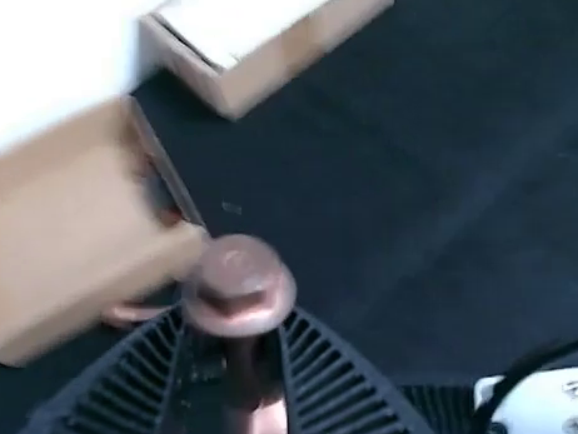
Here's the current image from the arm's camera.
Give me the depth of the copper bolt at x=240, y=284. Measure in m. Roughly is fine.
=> 0.11 m
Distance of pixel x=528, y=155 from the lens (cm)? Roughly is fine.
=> 40 cm
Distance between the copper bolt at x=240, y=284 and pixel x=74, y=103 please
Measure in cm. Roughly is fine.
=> 40 cm
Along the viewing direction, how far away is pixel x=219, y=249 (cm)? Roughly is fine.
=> 12 cm
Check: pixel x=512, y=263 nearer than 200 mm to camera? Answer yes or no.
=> no
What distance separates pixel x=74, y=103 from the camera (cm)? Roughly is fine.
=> 46 cm
